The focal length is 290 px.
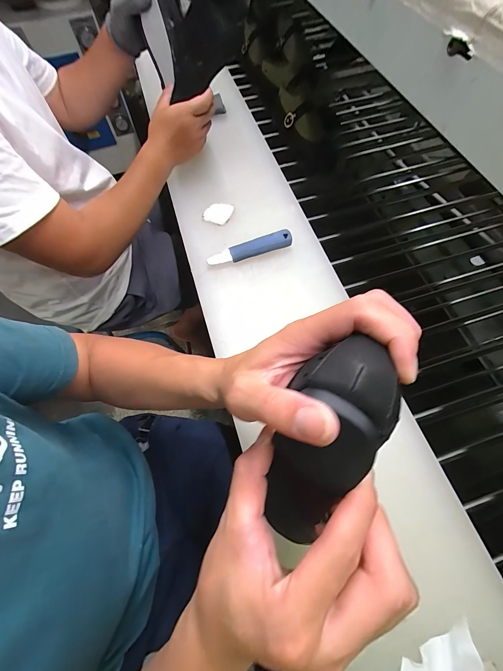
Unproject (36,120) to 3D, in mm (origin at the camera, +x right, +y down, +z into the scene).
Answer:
(-331, -331, 443)

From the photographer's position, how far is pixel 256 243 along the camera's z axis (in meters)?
0.51

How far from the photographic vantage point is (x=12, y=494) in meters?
0.22

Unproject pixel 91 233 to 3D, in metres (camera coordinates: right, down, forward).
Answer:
(-0.248, -0.157, 0.444)

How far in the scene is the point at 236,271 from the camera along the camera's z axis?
0.52 metres

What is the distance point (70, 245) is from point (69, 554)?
1.270ft

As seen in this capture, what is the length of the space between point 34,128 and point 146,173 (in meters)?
0.16

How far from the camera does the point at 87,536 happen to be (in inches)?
10.68

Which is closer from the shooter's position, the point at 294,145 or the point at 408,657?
the point at 408,657

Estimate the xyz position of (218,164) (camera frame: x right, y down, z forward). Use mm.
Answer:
(-69, -353, 594)

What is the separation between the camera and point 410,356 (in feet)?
0.51

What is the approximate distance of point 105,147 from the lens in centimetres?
147.4

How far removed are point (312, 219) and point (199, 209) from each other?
25.1cm

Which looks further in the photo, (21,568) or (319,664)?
(21,568)

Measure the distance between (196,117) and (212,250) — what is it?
9.03 inches

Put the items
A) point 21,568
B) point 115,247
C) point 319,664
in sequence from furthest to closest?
point 115,247 > point 21,568 > point 319,664

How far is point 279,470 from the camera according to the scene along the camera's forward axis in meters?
0.20

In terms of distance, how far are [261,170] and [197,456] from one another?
0.55m

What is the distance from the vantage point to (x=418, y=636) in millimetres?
301

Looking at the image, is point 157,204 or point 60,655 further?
point 157,204

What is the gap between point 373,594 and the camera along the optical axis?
14.8 centimetres

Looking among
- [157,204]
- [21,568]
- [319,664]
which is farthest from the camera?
[157,204]
